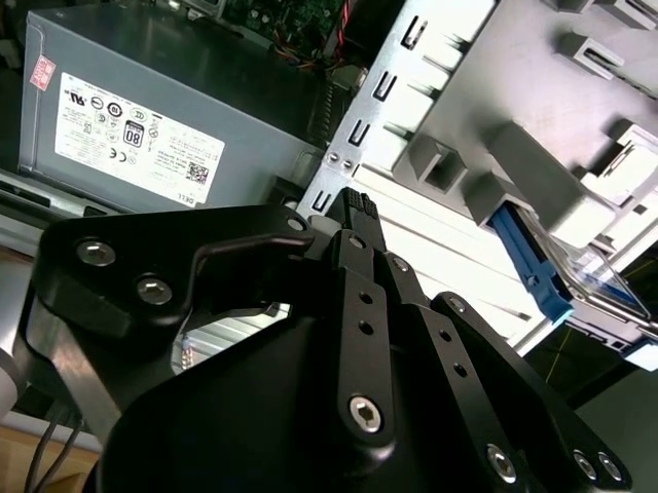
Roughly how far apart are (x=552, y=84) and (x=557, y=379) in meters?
1.778

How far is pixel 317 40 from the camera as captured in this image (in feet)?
0.973

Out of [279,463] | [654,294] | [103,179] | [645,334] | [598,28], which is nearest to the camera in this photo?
[279,463]

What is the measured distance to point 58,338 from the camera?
72 mm

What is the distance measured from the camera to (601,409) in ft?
5.674

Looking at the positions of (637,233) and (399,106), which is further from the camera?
(637,233)

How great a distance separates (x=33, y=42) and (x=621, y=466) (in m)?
0.249

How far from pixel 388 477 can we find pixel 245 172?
0.168 m

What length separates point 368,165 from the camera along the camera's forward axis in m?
0.369

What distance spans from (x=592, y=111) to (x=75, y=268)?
38.4cm

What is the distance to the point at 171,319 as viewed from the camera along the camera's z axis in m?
0.069

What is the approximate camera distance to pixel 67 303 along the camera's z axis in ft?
0.225

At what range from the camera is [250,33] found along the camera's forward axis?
0.295 meters

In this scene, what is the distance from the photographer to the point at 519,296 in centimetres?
44.7

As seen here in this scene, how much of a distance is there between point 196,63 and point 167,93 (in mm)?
38

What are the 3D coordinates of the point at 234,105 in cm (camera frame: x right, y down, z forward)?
(-4.4, -6.6, 19.1)

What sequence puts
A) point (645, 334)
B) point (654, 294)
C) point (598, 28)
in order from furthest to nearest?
point (654, 294) → point (598, 28) → point (645, 334)

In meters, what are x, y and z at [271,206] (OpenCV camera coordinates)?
(-0.016, -0.011, 0.118)

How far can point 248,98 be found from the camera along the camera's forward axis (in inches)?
8.13

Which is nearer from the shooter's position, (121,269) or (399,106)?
(121,269)

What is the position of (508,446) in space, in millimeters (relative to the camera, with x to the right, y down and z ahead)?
(32, 35, 70)

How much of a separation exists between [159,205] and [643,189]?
15.79 inches

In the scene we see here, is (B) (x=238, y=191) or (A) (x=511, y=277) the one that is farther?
(A) (x=511, y=277)
